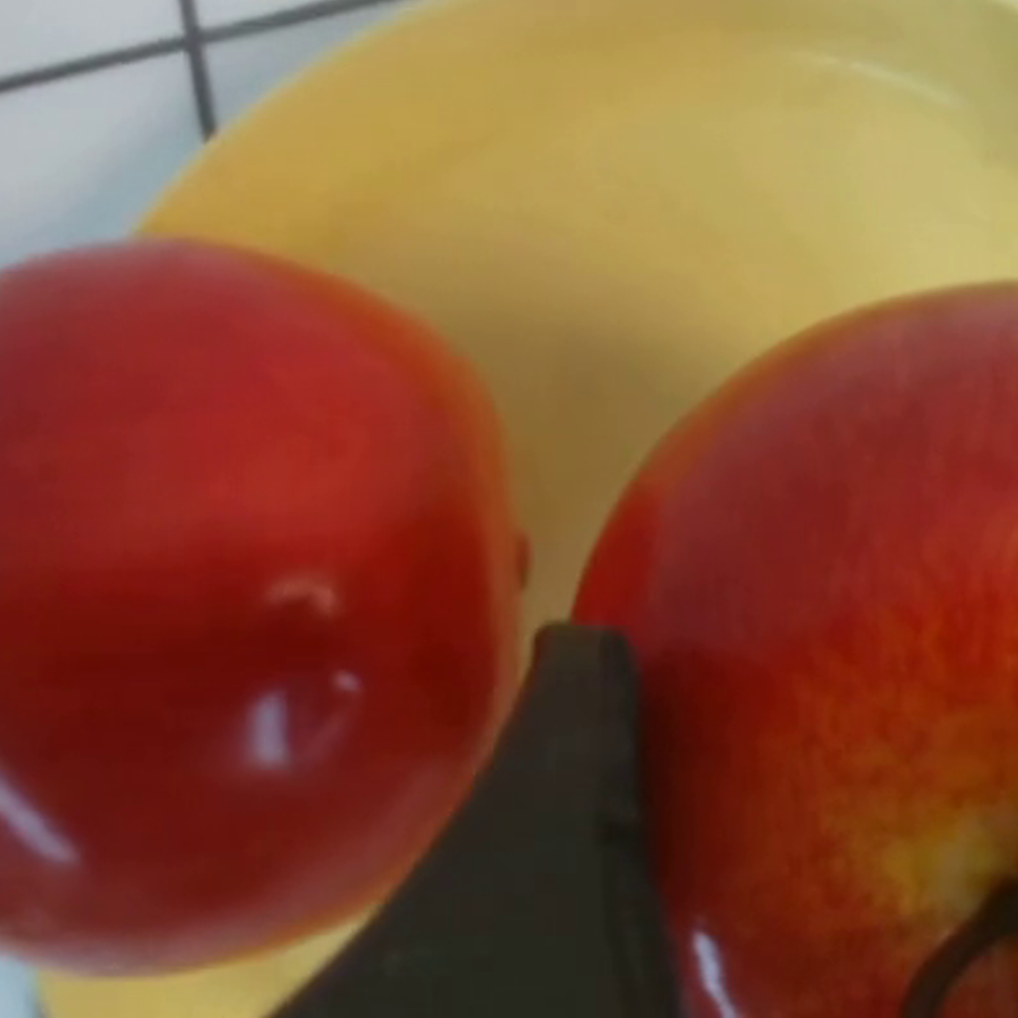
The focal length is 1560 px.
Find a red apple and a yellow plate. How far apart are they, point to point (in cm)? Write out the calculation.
Red apple: at (164, 642), depth: about 14.2 cm
Yellow plate: at (623, 166), depth: about 21.1 cm
Offset in the image plane: about 7.2 cm
Depth offset = 21.1 - 14.2 = 6.9 cm
Distance = sqrt(offset in the image plane^2 + depth offset^2) = sqrt(7.2^2 + 6.9^2) = 10.0 cm
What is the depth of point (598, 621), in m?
0.113
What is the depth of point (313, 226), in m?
0.216
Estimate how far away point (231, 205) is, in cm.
21.3
